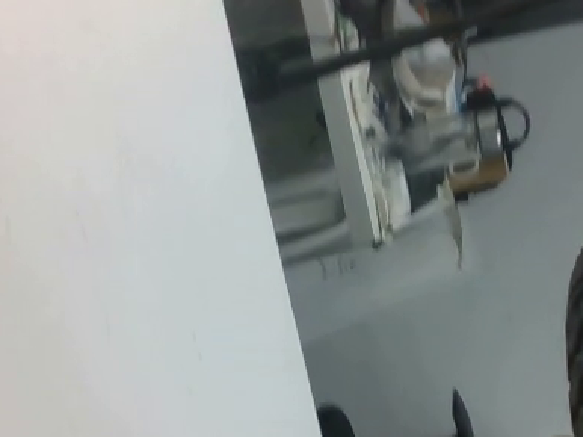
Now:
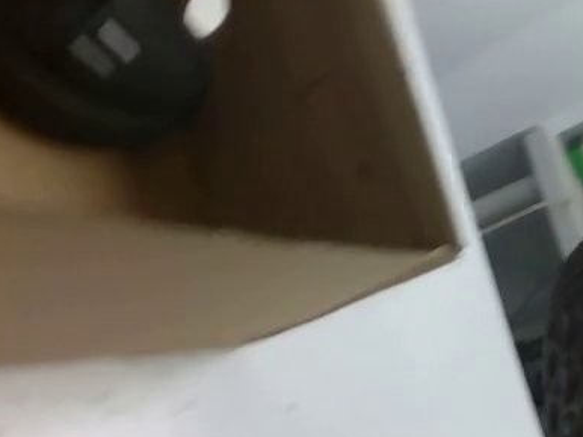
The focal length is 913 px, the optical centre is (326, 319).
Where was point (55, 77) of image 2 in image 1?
out of view
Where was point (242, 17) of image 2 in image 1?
out of view
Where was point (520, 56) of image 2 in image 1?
out of view
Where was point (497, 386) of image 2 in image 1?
[206, 66]
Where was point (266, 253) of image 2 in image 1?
out of view
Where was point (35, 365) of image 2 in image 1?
out of view
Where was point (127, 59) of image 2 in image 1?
out of view
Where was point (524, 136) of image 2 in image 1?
out of view
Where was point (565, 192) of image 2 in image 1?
out of view
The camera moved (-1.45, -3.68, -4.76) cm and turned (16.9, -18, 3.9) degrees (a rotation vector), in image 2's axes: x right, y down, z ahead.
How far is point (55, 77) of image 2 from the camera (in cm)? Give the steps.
In image 1: out of view, so can't triangulate
Depth by eye ≈ 35.8 cm
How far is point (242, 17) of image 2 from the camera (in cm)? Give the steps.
In image 1: out of view, so can't triangulate
Depth by eye ≈ 46.4 cm
